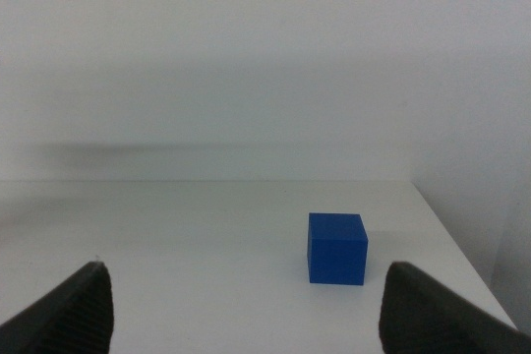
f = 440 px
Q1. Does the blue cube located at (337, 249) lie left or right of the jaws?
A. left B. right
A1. B

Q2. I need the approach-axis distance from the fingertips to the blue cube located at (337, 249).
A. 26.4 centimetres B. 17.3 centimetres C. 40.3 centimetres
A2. A

